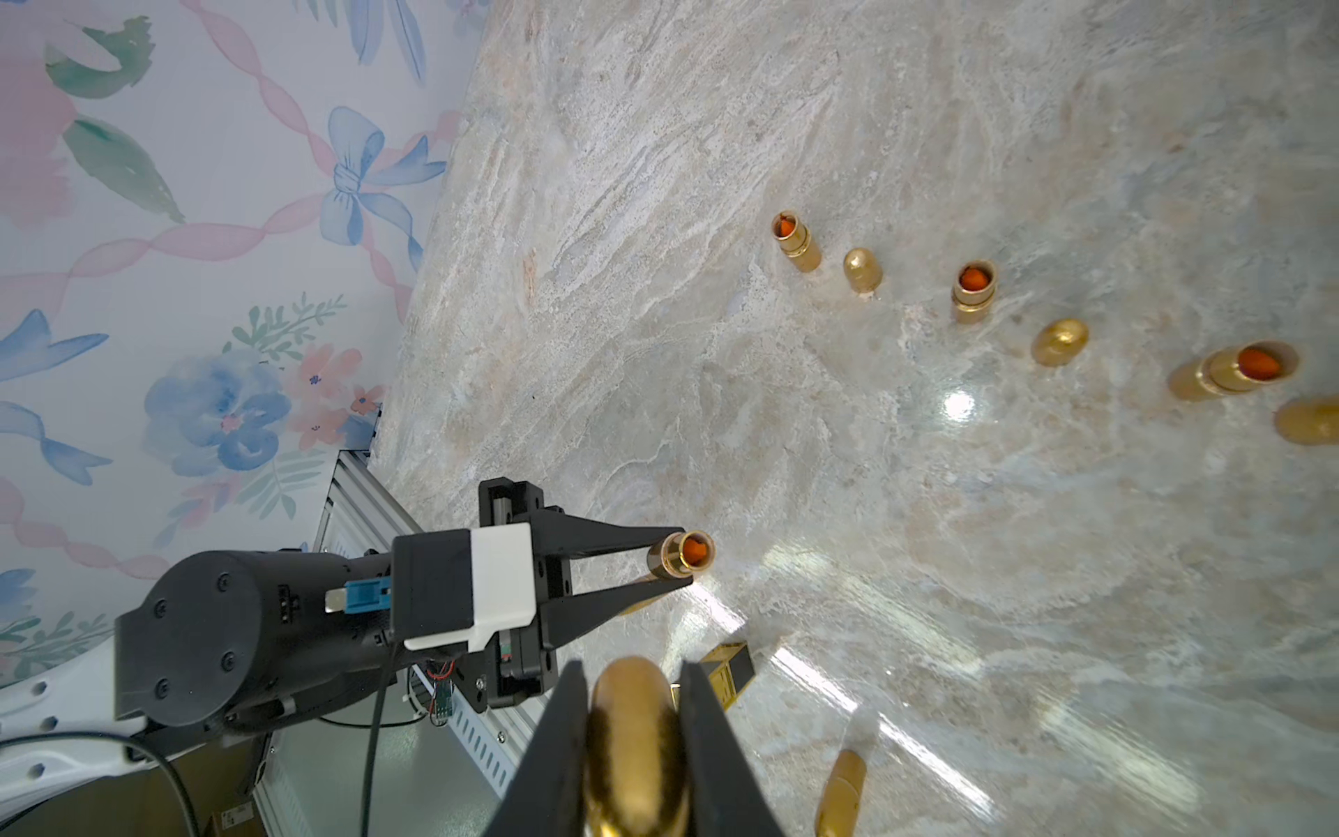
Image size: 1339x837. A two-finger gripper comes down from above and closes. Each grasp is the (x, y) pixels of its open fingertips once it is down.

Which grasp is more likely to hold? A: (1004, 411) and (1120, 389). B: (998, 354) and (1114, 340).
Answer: B

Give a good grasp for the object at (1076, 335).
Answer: [[1017, 325], [1091, 373]]

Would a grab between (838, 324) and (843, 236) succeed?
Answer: No

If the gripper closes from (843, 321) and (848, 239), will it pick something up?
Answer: No

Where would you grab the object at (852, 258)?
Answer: [[836, 275], [897, 276]]

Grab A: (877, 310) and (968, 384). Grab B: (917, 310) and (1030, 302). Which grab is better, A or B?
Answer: B

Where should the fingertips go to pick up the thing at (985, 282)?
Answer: [[928, 296], [1018, 296]]

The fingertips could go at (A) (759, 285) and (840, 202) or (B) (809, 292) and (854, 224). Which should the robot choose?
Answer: A

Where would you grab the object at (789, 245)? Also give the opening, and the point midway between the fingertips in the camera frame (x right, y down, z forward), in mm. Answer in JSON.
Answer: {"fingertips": [[773, 267], [825, 222]], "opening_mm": 39, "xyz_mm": [102, -105, 302]}

